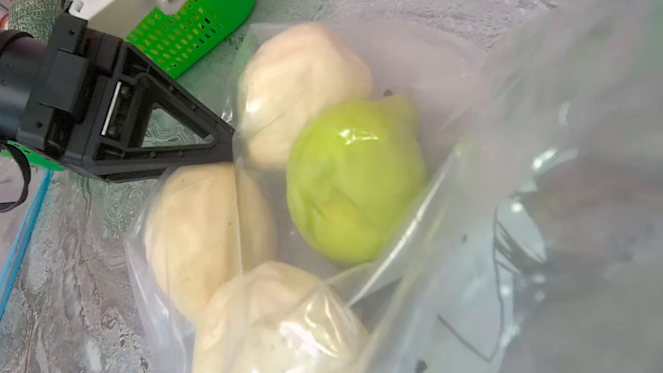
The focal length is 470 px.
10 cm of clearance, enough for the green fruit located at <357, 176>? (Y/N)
Y.
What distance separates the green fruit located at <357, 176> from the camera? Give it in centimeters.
21.1
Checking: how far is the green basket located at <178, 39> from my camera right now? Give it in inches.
16.8
